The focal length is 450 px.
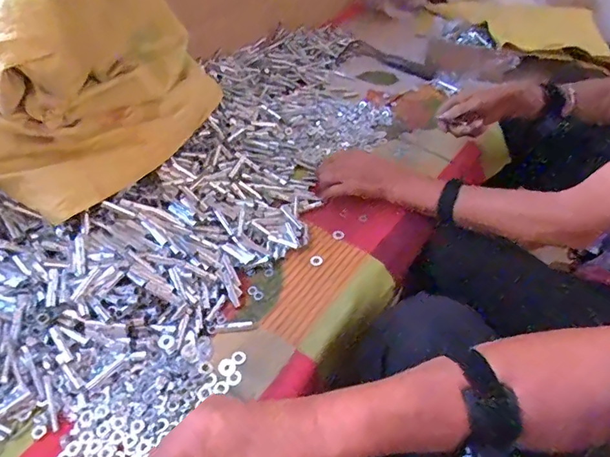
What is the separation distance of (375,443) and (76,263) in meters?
0.385

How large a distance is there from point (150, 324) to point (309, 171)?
34.6cm

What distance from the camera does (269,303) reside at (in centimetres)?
57.1

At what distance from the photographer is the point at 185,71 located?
26.94 inches

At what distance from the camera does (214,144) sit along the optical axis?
2.273ft

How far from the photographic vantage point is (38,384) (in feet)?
1.531

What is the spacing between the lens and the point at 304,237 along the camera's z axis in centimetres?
63.3

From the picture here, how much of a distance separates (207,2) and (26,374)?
42.12 inches

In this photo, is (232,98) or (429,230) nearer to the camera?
(429,230)

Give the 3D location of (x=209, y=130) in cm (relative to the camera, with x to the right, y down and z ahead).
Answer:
(-14.8, -15.2, 69.4)

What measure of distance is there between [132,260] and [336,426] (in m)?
0.335

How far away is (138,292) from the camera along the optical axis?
0.512 metres

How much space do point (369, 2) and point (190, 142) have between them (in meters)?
0.934

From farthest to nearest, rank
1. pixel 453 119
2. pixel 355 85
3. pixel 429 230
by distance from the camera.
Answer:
pixel 355 85 > pixel 453 119 > pixel 429 230

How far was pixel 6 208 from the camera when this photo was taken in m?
0.539

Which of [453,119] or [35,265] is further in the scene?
[453,119]

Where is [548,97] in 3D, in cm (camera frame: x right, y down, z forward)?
(43.3, -23.2, 79.5)

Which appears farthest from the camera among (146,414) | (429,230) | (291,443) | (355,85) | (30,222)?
(355,85)

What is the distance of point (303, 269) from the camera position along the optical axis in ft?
1.984

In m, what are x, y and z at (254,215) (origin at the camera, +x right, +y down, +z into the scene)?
(-0.073, -0.018, 0.645)

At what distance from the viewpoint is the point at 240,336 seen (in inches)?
20.71

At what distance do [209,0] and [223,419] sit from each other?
1192mm

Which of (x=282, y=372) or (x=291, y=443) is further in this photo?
(x=282, y=372)
